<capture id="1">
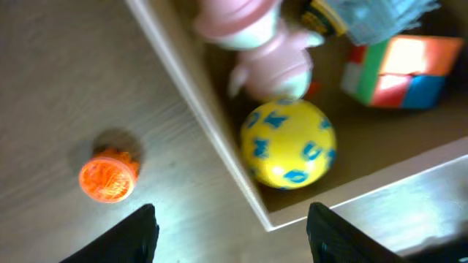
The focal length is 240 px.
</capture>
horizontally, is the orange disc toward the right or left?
Left.

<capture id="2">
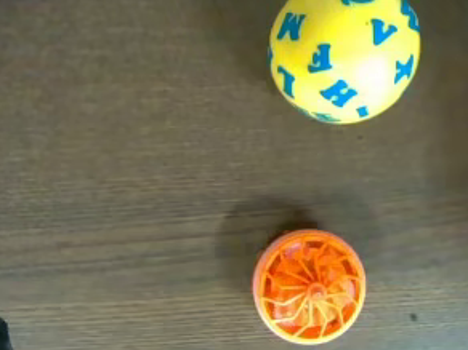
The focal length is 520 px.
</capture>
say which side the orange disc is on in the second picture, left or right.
Right.

